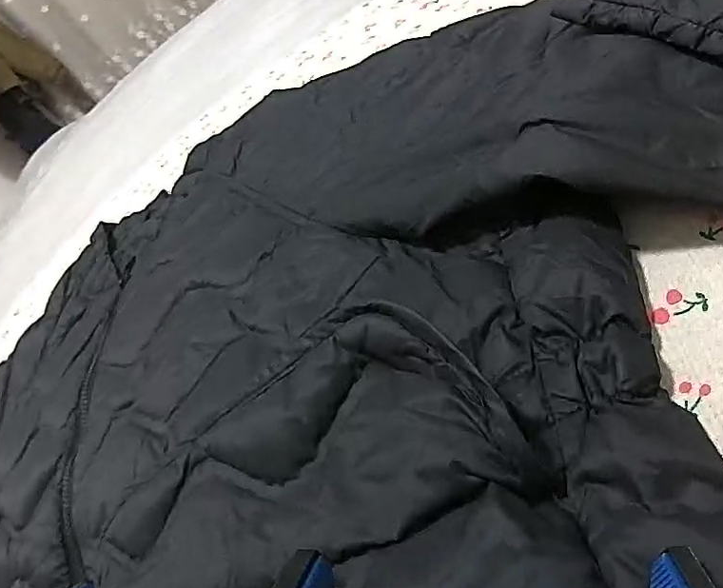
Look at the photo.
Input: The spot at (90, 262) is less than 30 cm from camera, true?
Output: No
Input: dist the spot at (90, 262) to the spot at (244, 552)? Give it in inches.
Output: About 15.5 in
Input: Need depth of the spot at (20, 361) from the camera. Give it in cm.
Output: About 49.4 cm
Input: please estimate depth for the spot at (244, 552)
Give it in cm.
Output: About 18.0 cm
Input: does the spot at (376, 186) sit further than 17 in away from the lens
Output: No
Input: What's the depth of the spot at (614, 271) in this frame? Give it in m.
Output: About 0.174 m
